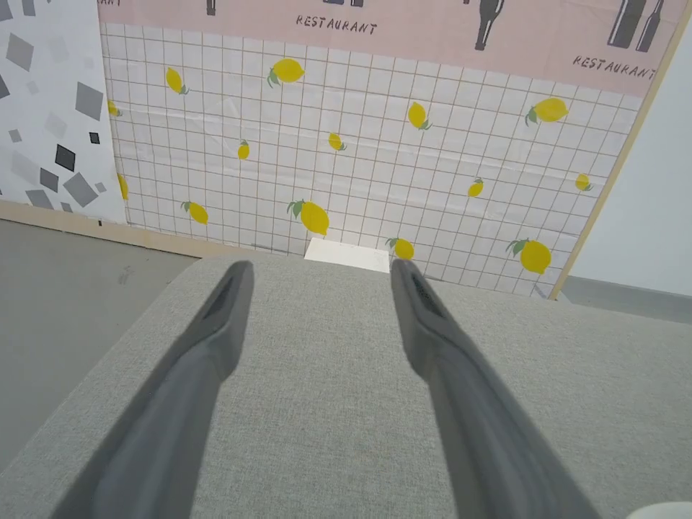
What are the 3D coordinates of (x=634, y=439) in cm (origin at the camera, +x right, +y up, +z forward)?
(21.9, -13.7, 28.7)

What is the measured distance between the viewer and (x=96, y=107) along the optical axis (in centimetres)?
80.8

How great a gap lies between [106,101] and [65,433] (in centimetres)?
86.9

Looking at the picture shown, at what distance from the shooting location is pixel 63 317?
2.434 feet

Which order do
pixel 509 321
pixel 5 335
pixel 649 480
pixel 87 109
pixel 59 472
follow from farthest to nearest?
1. pixel 87 109
2. pixel 5 335
3. pixel 509 321
4. pixel 649 480
5. pixel 59 472

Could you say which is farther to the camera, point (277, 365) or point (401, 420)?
point (277, 365)

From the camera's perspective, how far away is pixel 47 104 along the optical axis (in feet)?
2.66

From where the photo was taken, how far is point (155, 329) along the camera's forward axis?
0.32 metres

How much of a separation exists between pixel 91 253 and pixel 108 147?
0.32m

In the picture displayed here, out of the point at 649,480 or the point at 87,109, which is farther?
the point at 87,109

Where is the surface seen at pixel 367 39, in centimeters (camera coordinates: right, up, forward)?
(4.5, 45.7, 72.4)

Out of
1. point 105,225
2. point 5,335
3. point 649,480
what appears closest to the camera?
point 649,480

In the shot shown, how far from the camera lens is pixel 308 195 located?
89.9cm

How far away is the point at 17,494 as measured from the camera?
0.621 ft

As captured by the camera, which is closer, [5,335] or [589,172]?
[5,335]

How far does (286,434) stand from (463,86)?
2.511ft

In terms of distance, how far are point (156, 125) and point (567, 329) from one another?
924 millimetres

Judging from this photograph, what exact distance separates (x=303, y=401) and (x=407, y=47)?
73.1cm

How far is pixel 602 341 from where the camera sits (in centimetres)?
39.9

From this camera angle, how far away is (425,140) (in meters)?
0.82

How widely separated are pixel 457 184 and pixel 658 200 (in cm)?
60.8

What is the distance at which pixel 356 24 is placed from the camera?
71.1 centimetres

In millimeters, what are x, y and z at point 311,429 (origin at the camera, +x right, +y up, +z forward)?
(-24, -119, 250)
